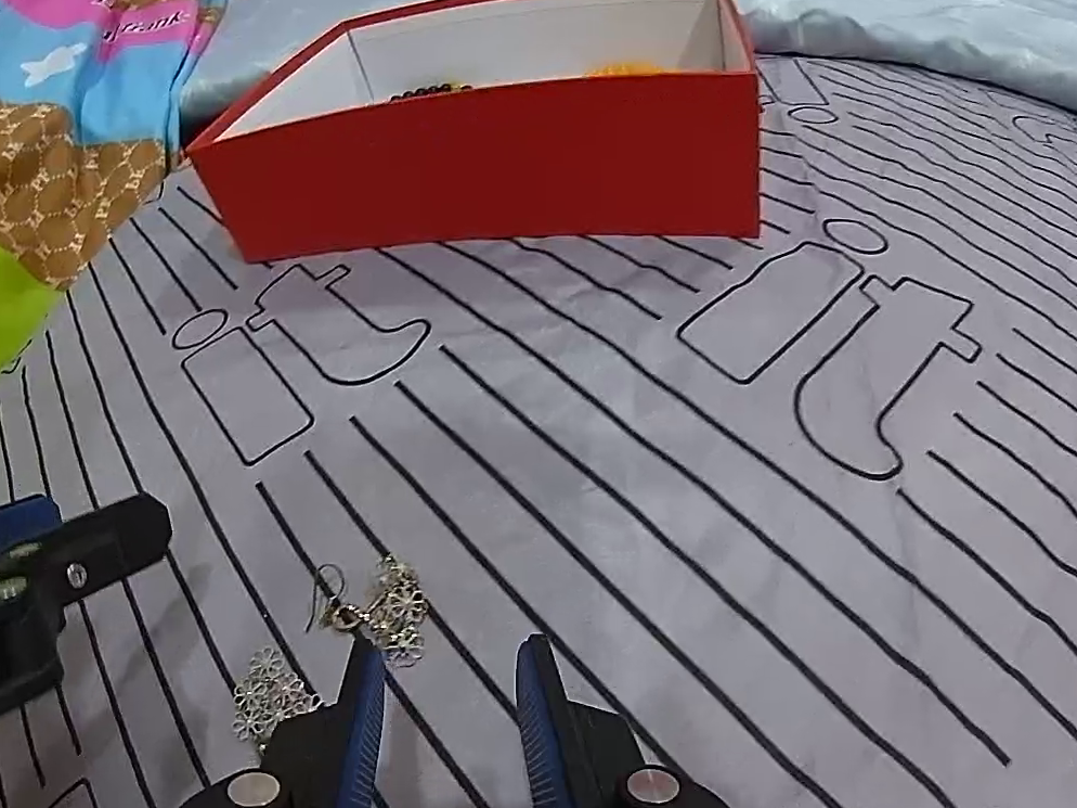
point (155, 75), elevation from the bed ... 52 millimetres
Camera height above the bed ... 147 millimetres
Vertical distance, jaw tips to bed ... 24 millimetres
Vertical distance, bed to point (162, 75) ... 49 millimetres
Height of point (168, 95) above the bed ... 35 millimetres
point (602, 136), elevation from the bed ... 43 millimetres
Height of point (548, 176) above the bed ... 27 millimetres
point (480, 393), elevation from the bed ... 0 millimetres
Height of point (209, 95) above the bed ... 24 millimetres
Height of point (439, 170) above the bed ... 33 millimetres
